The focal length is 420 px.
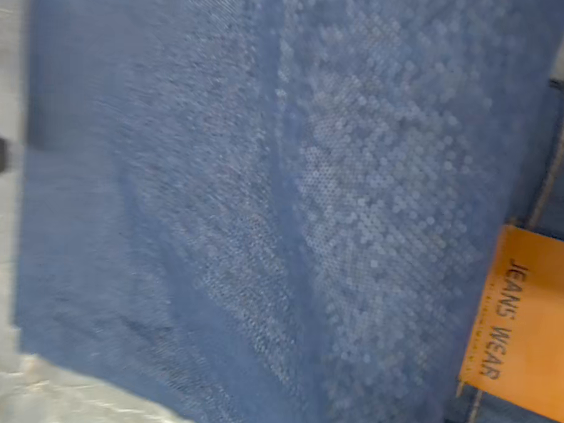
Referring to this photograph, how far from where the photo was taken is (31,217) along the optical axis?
0.28m

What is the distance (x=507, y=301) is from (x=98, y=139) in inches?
8.52

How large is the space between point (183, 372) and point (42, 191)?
13.5 cm

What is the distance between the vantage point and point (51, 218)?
277mm

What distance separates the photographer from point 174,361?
242 mm

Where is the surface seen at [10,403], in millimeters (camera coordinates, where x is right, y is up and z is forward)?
(-197, -135, 346)

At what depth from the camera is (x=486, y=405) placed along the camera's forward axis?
0.15 metres

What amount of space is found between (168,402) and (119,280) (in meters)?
0.07

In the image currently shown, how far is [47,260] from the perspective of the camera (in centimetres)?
28.3

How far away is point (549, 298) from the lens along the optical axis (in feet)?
0.46

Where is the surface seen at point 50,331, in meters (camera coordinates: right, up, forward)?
(-0.142, -0.071, 0.290)

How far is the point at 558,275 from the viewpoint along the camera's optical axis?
139 millimetres

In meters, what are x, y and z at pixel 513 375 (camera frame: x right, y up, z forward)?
(0.088, -0.058, 0.146)

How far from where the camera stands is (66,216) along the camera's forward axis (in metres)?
0.27

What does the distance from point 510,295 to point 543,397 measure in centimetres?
3.8

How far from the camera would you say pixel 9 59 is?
34.4cm
